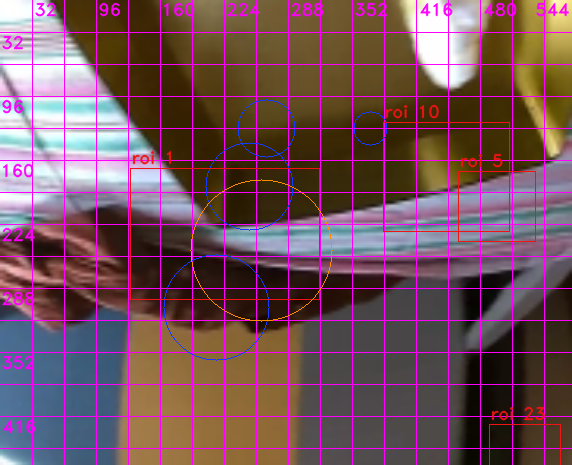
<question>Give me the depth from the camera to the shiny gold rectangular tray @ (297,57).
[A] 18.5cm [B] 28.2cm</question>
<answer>[B]</answer>
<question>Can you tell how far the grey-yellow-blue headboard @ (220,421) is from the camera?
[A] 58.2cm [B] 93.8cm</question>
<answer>[B]</answer>
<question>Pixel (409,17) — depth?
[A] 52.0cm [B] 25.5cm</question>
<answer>[B]</answer>
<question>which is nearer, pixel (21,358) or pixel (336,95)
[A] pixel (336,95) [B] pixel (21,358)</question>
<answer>[A]</answer>
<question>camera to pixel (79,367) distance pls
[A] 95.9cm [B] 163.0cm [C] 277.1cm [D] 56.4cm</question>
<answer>[A]</answer>
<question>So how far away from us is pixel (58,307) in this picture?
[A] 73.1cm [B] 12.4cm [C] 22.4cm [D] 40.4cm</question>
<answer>[A]</answer>
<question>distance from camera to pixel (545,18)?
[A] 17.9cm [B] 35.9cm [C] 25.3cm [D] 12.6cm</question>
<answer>[C]</answer>
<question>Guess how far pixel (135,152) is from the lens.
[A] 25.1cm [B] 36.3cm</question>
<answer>[B]</answer>
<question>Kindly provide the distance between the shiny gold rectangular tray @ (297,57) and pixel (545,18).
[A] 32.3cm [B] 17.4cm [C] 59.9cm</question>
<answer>[B]</answer>
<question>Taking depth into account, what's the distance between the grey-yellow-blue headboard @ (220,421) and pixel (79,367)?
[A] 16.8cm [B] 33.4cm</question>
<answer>[B]</answer>
